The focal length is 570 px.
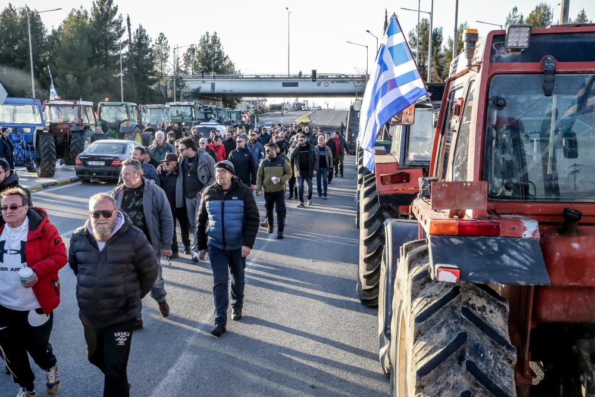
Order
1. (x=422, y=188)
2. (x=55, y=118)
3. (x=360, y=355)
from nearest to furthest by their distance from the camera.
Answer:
(x=422, y=188), (x=360, y=355), (x=55, y=118)

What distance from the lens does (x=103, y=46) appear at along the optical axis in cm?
6969

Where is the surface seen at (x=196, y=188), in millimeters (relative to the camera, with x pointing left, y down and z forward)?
(1624, -162, 9141)

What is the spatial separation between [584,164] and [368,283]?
12.5ft

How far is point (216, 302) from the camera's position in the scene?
20.1ft

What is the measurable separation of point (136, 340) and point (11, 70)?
5842 cm

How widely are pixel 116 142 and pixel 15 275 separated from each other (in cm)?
1447

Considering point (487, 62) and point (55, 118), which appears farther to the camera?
point (55, 118)

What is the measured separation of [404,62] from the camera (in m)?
5.56

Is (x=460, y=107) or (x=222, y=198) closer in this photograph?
(x=460, y=107)

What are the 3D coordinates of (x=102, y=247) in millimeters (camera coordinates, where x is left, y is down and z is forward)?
(1436, 359, 4207)

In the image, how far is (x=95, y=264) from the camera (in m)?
4.18

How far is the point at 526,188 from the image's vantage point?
118 inches

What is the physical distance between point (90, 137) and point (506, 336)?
2123 centimetres

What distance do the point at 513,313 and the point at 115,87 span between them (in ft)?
228

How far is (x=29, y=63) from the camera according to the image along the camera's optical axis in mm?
58969

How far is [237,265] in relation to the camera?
6406mm

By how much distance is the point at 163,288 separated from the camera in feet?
21.4

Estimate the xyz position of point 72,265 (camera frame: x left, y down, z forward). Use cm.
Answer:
(172, 51, 436)

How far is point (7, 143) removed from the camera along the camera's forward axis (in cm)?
1435

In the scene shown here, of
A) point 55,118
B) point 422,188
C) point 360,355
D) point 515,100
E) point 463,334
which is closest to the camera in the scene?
point 463,334

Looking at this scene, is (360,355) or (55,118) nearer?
(360,355)

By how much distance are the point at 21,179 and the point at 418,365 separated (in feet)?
60.0
